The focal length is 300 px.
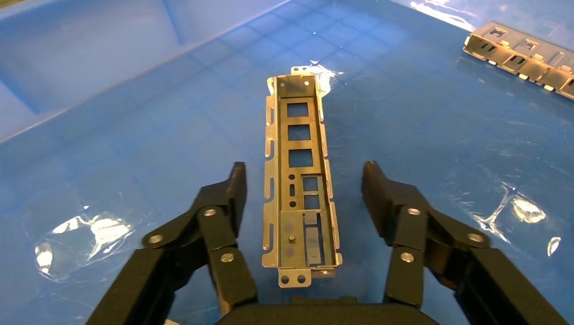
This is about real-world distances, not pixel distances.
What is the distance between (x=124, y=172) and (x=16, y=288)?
0.080 m

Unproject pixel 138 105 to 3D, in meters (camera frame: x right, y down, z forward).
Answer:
(-0.116, -0.047, 0.228)

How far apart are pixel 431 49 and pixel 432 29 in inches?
1.25

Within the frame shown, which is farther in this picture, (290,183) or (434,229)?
(290,183)

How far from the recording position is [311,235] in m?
0.152

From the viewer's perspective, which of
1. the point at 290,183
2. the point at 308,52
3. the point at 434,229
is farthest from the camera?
the point at 308,52

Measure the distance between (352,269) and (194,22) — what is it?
24.4 cm

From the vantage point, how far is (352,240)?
160mm

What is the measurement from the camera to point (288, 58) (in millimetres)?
253

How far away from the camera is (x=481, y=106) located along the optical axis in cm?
20.9

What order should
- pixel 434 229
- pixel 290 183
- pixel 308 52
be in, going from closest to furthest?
pixel 434 229 → pixel 290 183 → pixel 308 52

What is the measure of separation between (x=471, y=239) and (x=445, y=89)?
0.156m

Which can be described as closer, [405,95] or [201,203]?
[201,203]

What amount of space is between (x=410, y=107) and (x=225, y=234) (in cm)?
17.0

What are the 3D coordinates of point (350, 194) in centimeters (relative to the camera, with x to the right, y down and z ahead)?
(3.7, 1.7, 17.6)

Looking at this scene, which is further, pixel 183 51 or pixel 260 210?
pixel 183 51

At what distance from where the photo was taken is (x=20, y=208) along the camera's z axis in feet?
0.593

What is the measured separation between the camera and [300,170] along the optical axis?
17.6 centimetres

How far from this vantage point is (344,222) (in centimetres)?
16.6

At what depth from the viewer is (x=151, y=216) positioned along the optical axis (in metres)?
0.174

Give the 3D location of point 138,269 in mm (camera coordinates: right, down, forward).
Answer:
(-45, 32, 89)

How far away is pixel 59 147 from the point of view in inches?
8.16

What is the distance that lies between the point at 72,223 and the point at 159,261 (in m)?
0.117
